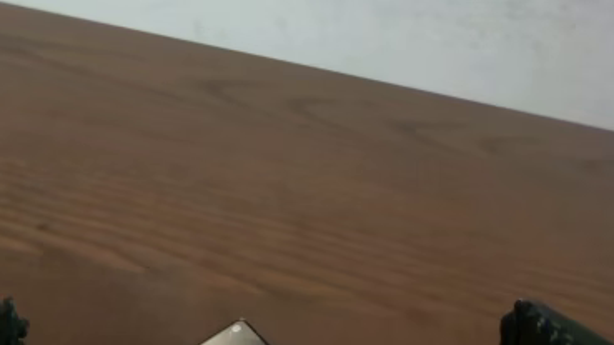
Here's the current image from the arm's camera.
[request] what depth is the spot at (416, 237) at
Measure in mm. Just the number.
[reply] 407
[request] camera to the spot at (391, 300) longer than camera to the spot at (613, 210)?
[reply] no
[request] Tell me the distance from the viewpoint to the spot at (118, 120). Measure in mm. Just the number.
[reply] 431
[request] What is the distance between the spot at (576, 179) and the spot at (358, 302), measured point to point? Measure in mm. Just the number.
[reply] 319
[request] Between the spot at (358, 302) and the spot at (576, 179), which is further from where the shot was taken?
[reply] spot at (576, 179)
[request] For this image, determine the depth of the spot at (544, 169). Measure in mm. Just the number.
[reply] 553
[request] What's the length of the vector from the spot at (544, 169) to the spot at (416, 237)? Measure in mm. Just the number.
[reply] 218
